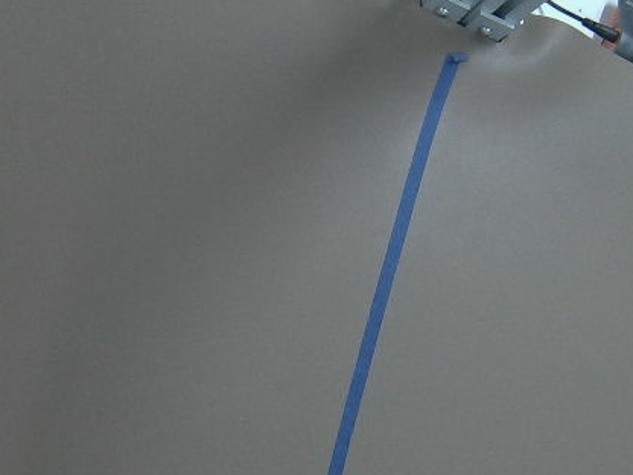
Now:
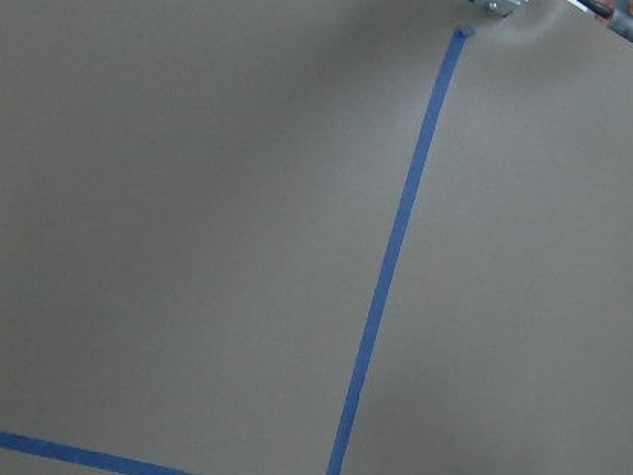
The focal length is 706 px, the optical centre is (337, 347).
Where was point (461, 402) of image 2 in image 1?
[461, 448]
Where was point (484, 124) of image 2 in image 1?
[480, 153]
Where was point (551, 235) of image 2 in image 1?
[555, 269]
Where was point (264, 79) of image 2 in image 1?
[244, 111]
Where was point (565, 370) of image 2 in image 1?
[574, 413]
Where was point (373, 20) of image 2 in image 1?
[360, 48]
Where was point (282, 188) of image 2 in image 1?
[264, 223]
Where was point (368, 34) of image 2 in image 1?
[355, 62]
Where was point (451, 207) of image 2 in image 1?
[446, 241]
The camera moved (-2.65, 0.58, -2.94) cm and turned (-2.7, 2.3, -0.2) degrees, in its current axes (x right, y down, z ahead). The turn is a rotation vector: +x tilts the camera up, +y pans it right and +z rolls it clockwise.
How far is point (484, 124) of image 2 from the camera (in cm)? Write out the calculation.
Same point in image 1: (480, 153)
Lens distortion: small
Without the rotation = (480, 153) rotated by (2.7, -2.3, 0.2) degrees = (453, 119)
Parallax in x = 453 - 484 = -31 px
Pixels from centre = 453 - 337 = 116 px
Depth = (focal length · move right - pixels from centre · move ahead) / parallax = (706 · (-2.65) - 116 · (-2.94)) / (-31) = (-1870.9 - (-341.04)) / (-31) = -1529.86 / (-31) = 49.4 cm
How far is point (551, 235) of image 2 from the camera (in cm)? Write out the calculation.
Same point in image 1: (555, 269)
Lens distortion: small
Without the rotation = (555, 269) rotated by (2.7, -2.3, 0.2) degrees = (526, 237)
Parallax in x = 526 - 551 = -25 px
Pixels from centre = 526 - 337 = 189 px
Depth = (focal length · move right - pixels from centre · move ahead) / parallax = (706 · (-2.65) - 189 · (-2.94)) / (-25) = (-1870.9 - (-555.66)) / (-25) = -1315.24 / (-25) = 52.6 cm
